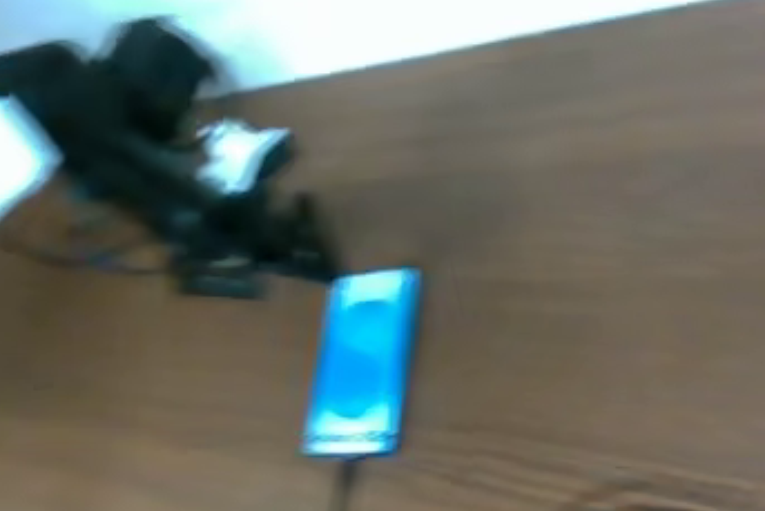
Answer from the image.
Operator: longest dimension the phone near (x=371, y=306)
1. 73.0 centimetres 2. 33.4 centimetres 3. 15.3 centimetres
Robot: 3
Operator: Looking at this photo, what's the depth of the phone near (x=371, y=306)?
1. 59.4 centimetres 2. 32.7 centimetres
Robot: 1
